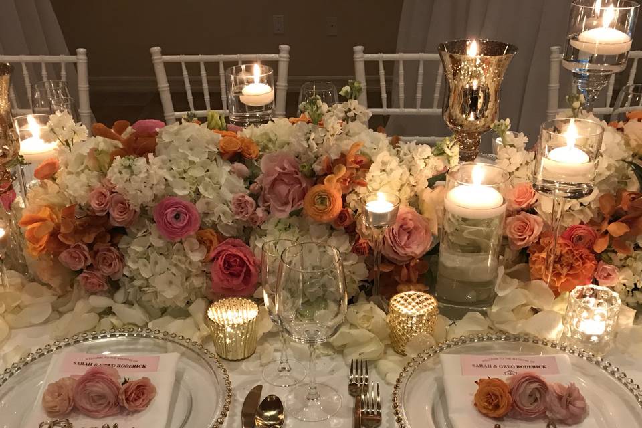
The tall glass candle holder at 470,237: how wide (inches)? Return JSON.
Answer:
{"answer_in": 3.1}
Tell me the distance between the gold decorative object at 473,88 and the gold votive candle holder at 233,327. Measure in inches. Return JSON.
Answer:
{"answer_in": 19.1}
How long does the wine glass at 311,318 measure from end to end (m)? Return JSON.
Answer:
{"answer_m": 0.206}
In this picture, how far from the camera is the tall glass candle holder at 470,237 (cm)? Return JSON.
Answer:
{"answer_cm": 130.8}
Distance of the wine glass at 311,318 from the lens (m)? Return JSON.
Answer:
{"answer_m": 1.140}
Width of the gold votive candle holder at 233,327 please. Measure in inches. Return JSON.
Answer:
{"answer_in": 2.3}
